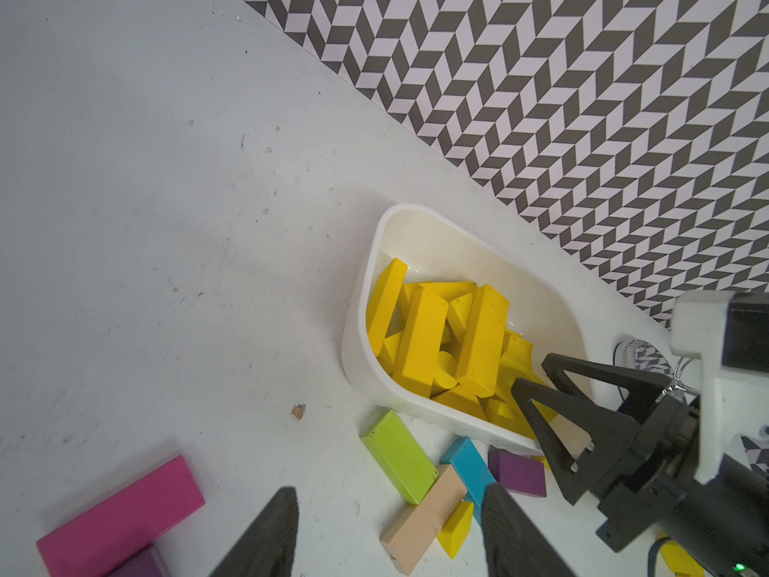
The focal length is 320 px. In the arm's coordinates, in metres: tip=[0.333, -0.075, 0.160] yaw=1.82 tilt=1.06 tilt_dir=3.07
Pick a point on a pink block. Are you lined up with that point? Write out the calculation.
Pink block: at (108, 533)
Going straight down, the gripper lands at: (262, 495)
Offset right in the image ≈ -0.075 m
Offset up in the image ≈ -0.016 m
Image right, in the arm's axes = (cos(yaw), sin(yaw)) = (cos(1.82), sin(1.82)) = (-0.247, 0.969)
Image up, in the arm's axes = (-sin(yaw), cos(yaw)) = (-0.969, -0.247)
Move = offset right × image right + offset up × image up = -0.075 × (-0.247, 0.969) + (-0.016) × (-0.969, -0.247) = (0.034, -0.069) m
Goal = tip + move = (0.333, -0.075) + (0.034, -0.069) = (0.367, -0.144) m
Distance to move = √(0.034² + (-0.069)²) = 0.077 m
Lined up (within 0.02 m)? 0.077 ≥ 0.02, so no
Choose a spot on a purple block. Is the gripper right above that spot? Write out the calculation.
Purple block: at (518, 471)
Going straight down, the gripper lands at: (262, 495)
Offset right in the image ≈ 0.222 m
Offset up in the image ≈ 0.019 m
Image right, in the arm's axes = (cos(yaw), sin(yaw)) = (cos(1.82), sin(1.82)) = (-0.247, 0.969)
Image up, in the arm's axes = (-sin(yaw), cos(yaw)) = (-0.969, -0.247)
Move = offset right × image right + offset up × image up = 0.222 × (-0.247, 0.969) + 0.019 × (-0.969, -0.247) = (-0.073, 0.210) m
Goal = tip + move = (0.333, -0.075) + (-0.073, 0.210) = (0.260, 0.135) m
Distance to move = √((-0.073)² + 0.210²) = 0.222 m
Lined up (within 0.02 m)? 0.222 ≥ 0.02, so no
